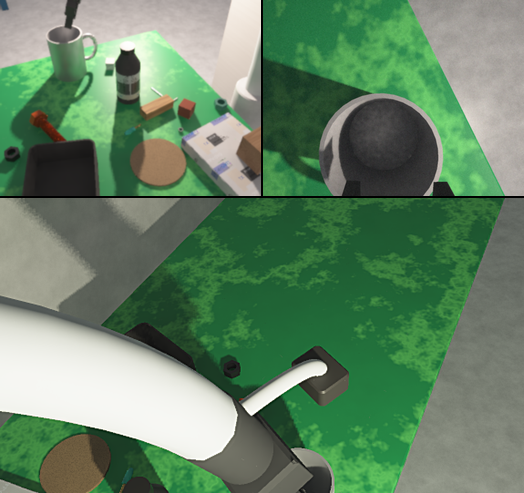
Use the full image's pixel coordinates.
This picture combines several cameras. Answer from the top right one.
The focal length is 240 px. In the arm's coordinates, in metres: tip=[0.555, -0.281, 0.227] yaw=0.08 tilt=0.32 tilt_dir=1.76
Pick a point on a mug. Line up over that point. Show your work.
Mug: at (381, 148)
Spot straight below the gripper: (392, 150)
Error right in the image ≈ -0.012 m
Error up in the image ≈ 0.002 m
Image right, in the arm's axes = (cos(yaw), sin(yaw)) = (cos(0.08), sin(0.08)) = (0.997, 0.080)
Image up, in the arm's axes = (-sin(yaw), cos(yaw)) = (-0.080, 0.997)
Move = error right · image right + error up · image up = -0.012 · (0.997, 0.080) + 0.002 · (-0.080, 0.997) = (-0.012, 0.001) m
Target = tip + move = (0.555, -0.281) + (-0.012, 0.001) = (0.543, -0.280) m
Distance to move = √((-0.012)² + 0.001²) = 0.012 m
Lined up to begin with (within 0.02 m)? 0.012 < 0.02, so yes
